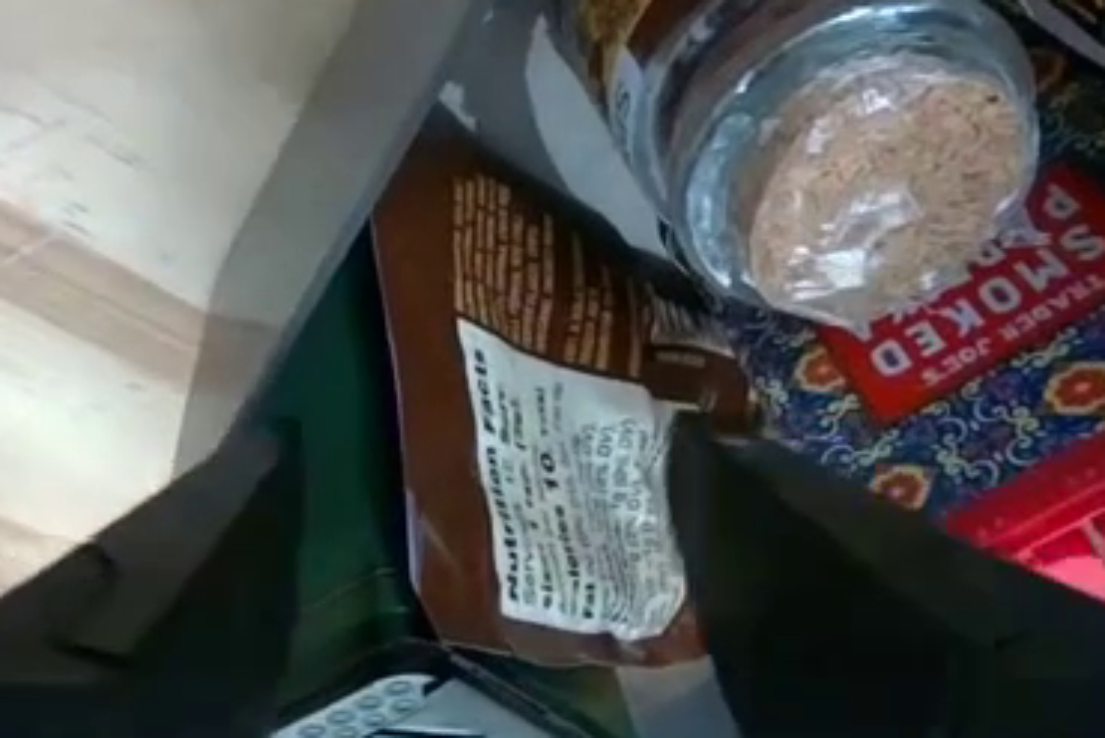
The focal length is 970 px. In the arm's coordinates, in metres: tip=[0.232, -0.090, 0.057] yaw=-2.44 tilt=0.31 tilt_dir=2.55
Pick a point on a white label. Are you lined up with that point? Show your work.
White label: pixel (571, 425)
Where the gripper would land: (474, 310)
Offset right in the image ≈ 0.015 m
Offset up in the image ≈ -0.019 m
Image right, in the arm's axes = (cos(yaw), sin(yaw)) = (cos(-2.44), sin(-2.44)) = (-0.764, -0.645)
Image up, in the arm's axes = (-sin(yaw), cos(yaw)) = (0.645, -0.764)
Move = offset right × image right + offset up × image up = 0.015 × (-0.764, -0.645) + (-0.019) × (0.645, -0.764) = (-0.024, 0.005) m
New position = tip + move = (0.232, -0.090) + (-0.024, 0.005) = (0.208, -0.085) m
Distance to move = √((-0.024)² + 0.005²) = 0.025 m
Lined up (within 0.02 m)? 0.025 ≥ 0.02, so no
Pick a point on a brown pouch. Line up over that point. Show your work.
Brown pouch: pixel (556, 357)
Where the gripper would land: (474, 310)
Offset right in the image ≈ 0.014 m
Offset up in the image ≈ -0.014 m
Image right, in the arm's axes = (cos(yaw), sin(yaw)) = (cos(-2.44), sin(-2.44)) = (-0.764, -0.645)
Image up, in the arm's axes = (-sin(yaw), cos(yaw)) = (0.645, -0.764)
Move = offset right × image right + offset up × image up = 0.014 × (-0.764, -0.645) + (-0.014) × (0.645, -0.764) = (-0.020, 0.002) m
New position = tip + move = (0.232, -0.090) + (-0.020, 0.002) = (0.212, -0.088) m
Distance to move = √((-0.020)² + 0.002²) = 0.02010 m
Lined up already (within 0.02 m)? 0.02010 ≥ 0.02, so no
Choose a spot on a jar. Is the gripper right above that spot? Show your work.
Jar: pixel (810, 85)
Where the gripper would land: (474, 310)
Offset right in the image ≈ 0.028 m
Offset up in the image ≈ 0.042 m
Image right, in the arm's axes = (cos(yaw), sin(yaw)) = (cos(-2.44), sin(-2.44)) = (-0.764, -0.645)
Image up, in the arm's axes = (-sin(yaw), cos(yaw)) = (0.645, -0.764)
Move = offset right × image right + offset up × image up = 0.028 × (-0.764, -0.645) + 0.042 × (0.645, -0.764) = (0.006, -0.050) m
New position = tip + move = (0.232, -0.090) + (0.006, -0.050) = (0.238, -0.140) m
Distance to move = √(0.006² + (-0.050)²) = 0.050 m
Lined up (within 0.02 m)? 0.050 ≥ 0.02, so no
